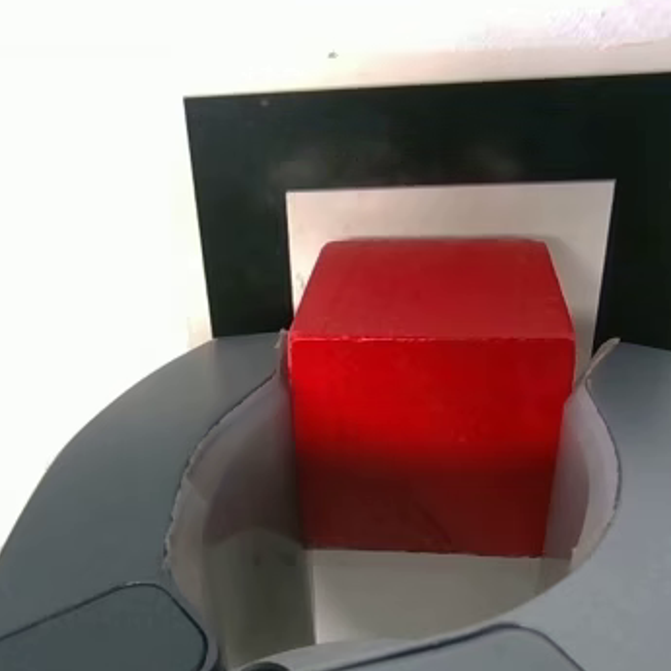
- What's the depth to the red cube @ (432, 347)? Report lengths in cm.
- 11 centimetres
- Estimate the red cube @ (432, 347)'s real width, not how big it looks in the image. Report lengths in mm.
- 39 millimetres
